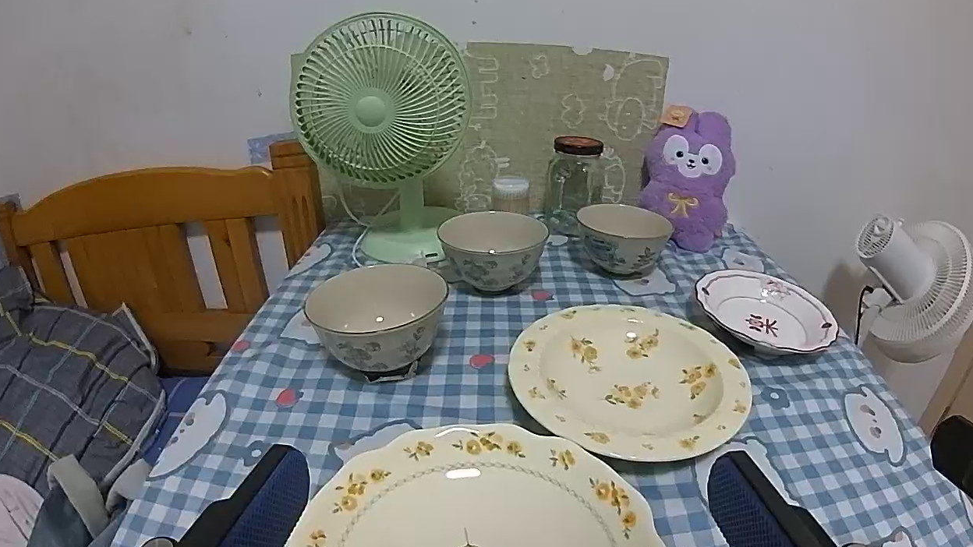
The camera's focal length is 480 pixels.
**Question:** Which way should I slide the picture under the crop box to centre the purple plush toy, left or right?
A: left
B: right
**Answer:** A

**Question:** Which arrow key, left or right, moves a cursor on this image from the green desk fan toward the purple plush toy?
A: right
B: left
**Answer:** A

